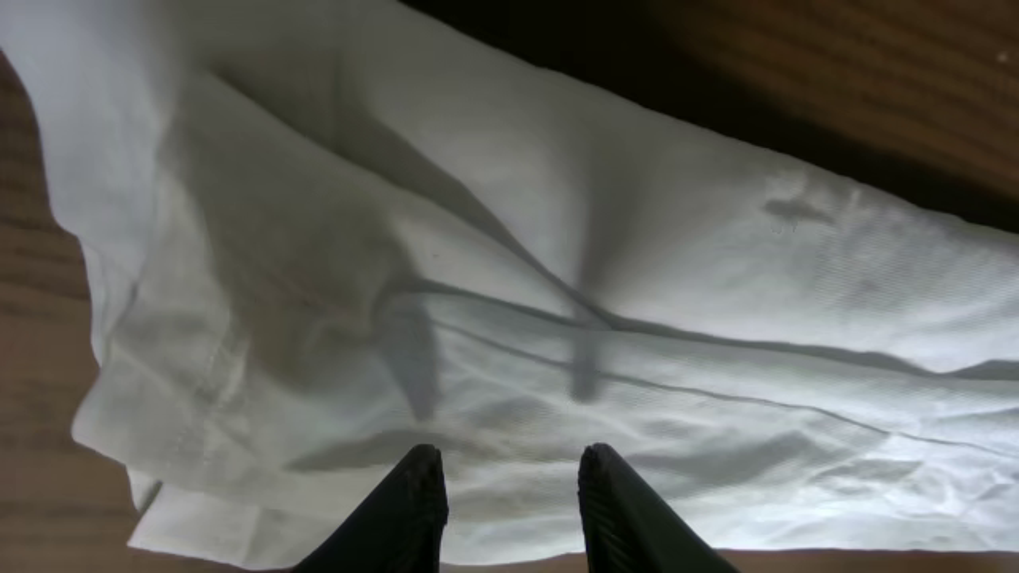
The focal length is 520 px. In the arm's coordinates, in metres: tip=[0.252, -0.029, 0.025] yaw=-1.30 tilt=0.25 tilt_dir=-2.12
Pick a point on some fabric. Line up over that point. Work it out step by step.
Fabric: at (425, 249)
Spot straight below the gripper: (499, 417)
Offset right in the picture ≈ -0.012 m
Offset up in the picture ≈ 0.036 m
Picture right, in the arm's axes = (cos(yaw), sin(yaw)) = (cos(-1.30), sin(-1.30)) = (0.267, -0.964)
Picture up, in the arm's axes = (-sin(yaw), cos(yaw)) = (0.964, 0.267)
Move = offset right × picture right + offset up × picture up = -0.012 × (0.267, -0.964) + 0.036 × (0.964, 0.267) = (0.032, 0.021) m
New position = tip + move = (0.252, -0.029) + (0.032, 0.021) = (0.284, -0.008) m
Distance to move = √(0.032² + 0.021²) = 0.038 m
Lined up before the move (within 0.02 m)? 0.038 ≥ 0.02, so no
